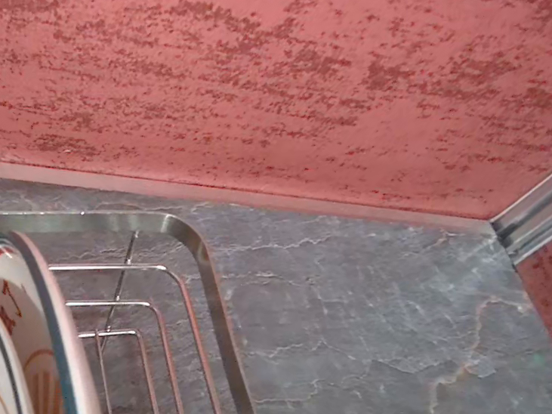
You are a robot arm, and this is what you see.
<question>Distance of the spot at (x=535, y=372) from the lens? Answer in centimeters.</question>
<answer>Close to 48.5 cm.</answer>
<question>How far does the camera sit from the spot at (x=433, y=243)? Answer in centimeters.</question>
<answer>It's 52.8 cm away.</answer>
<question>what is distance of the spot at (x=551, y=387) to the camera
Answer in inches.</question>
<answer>Roughly 19.0 in from the viewpoint.</answer>
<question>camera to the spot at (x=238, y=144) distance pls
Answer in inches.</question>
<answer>It's about 17.4 in away.</answer>
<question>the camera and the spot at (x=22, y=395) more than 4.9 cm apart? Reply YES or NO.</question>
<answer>YES</answer>
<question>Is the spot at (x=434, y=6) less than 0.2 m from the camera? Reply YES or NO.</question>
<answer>NO</answer>
